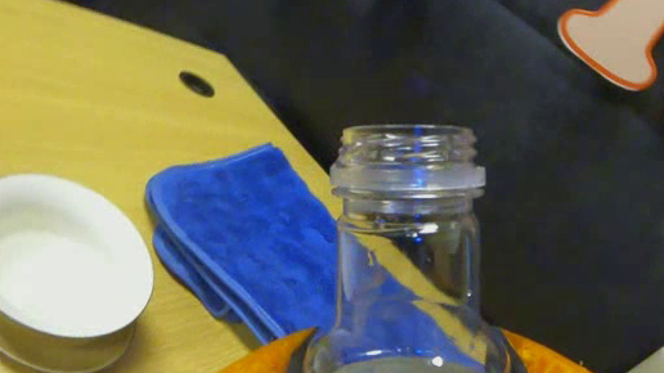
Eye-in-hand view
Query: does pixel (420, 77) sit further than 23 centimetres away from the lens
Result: Yes.
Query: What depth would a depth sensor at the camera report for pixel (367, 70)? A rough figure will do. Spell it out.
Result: Fifty-three centimetres.
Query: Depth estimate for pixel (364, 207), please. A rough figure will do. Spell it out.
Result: Nine centimetres.
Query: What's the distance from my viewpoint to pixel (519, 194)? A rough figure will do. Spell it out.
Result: Forty-two centimetres.
